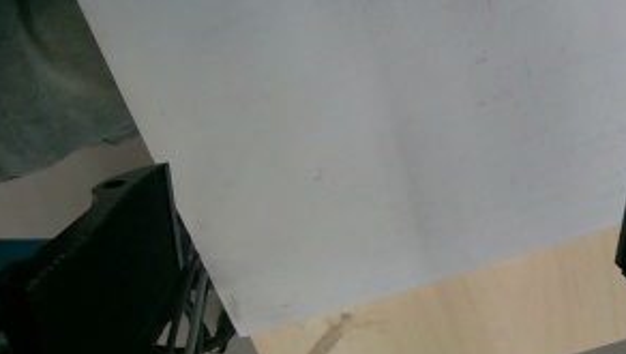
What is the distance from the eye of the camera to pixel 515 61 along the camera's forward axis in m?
0.279

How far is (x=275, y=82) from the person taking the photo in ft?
0.960

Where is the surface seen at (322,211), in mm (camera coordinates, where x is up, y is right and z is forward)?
(-23, 7, 317)

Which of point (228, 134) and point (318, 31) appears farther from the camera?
point (228, 134)

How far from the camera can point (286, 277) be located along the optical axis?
0.334 meters

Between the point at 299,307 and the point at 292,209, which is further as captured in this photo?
the point at 299,307

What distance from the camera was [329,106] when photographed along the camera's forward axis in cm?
29.5

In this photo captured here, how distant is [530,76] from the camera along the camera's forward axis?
28.2cm

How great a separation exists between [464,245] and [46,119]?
341 mm

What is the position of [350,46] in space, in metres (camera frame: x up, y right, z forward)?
(0.081, 0.023, 0.283)

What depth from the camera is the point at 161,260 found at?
0.096 m

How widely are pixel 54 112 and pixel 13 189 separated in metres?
0.737

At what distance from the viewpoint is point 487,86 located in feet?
0.936

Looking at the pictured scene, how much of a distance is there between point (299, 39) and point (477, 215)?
6.53 inches

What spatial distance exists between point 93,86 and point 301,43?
19.3 cm

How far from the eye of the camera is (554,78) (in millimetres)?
281

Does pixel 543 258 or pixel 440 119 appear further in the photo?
pixel 543 258

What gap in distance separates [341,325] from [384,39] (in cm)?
21.4

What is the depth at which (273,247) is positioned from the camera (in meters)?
0.327

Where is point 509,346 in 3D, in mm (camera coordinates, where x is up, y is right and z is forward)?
(-130, 151, 355)

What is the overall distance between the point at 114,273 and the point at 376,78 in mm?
234
